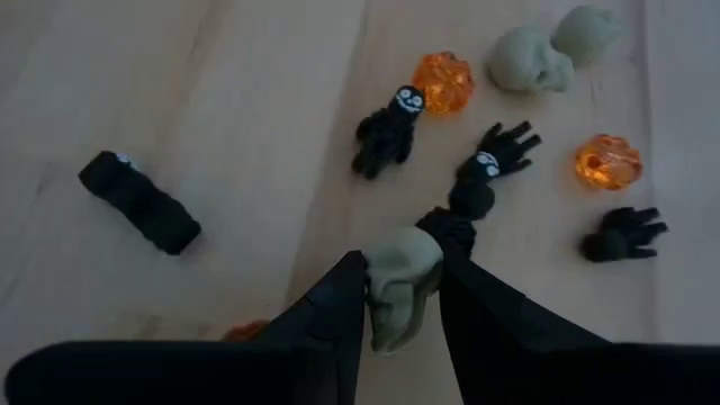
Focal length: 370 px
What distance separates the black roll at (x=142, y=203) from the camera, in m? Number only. 0.096
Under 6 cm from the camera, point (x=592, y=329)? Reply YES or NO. NO
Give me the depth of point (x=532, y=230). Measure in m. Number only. 0.135
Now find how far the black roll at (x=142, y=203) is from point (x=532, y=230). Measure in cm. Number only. 12.7
